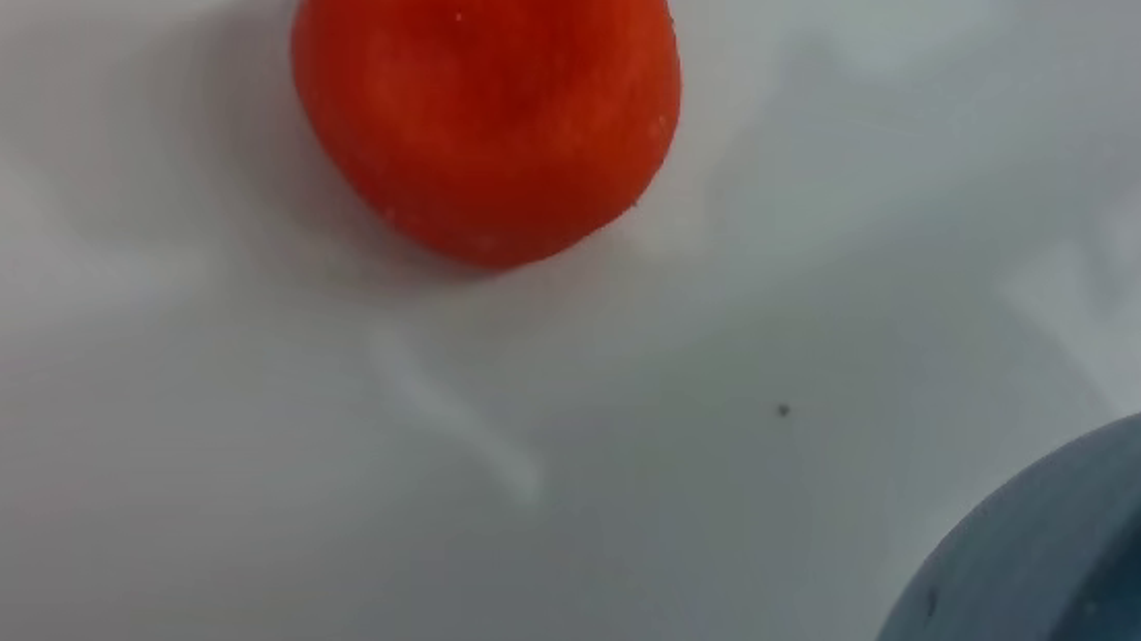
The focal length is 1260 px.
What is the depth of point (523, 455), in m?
0.278
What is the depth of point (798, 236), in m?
0.303
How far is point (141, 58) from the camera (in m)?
0.289
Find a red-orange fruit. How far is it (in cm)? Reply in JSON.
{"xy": [488, 67], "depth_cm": 25.1}
